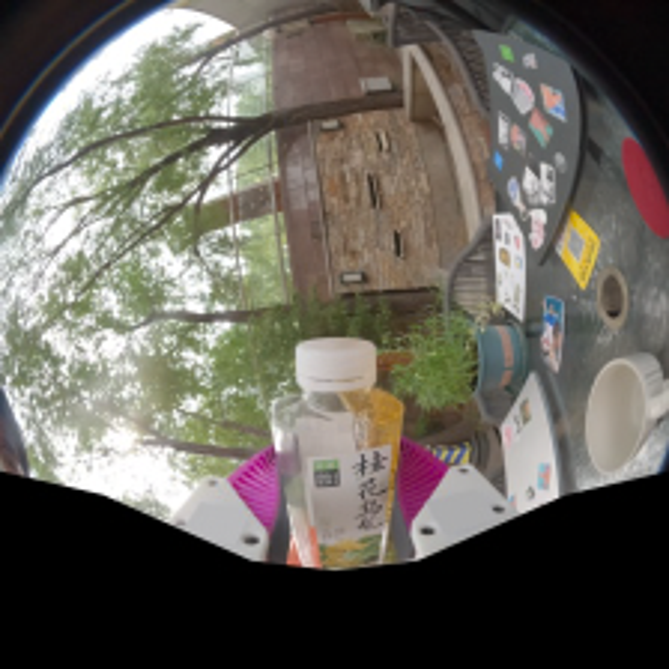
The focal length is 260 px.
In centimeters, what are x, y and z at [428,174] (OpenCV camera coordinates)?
(115.5, -197.9, 267.1)

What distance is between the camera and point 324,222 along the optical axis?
3119mm

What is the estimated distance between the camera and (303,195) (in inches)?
120.96

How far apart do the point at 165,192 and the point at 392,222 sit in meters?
3.160

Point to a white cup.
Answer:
[619,407]

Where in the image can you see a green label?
[330,467]

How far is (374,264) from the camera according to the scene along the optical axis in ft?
10.303

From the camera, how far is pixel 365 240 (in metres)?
3.083

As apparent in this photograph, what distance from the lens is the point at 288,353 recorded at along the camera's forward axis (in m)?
2.962

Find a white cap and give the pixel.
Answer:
[335,365]

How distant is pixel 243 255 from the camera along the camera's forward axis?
3.163 m

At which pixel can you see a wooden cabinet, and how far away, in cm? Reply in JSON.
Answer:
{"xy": [377, 189], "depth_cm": 287.8}

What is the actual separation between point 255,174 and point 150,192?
5.271ft

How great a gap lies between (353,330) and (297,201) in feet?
6.091

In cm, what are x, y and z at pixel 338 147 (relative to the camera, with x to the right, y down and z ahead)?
(3.7, -243.8, 279.9)

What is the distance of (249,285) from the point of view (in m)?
3.210

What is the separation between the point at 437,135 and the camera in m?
2.456

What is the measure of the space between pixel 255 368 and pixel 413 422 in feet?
6.355
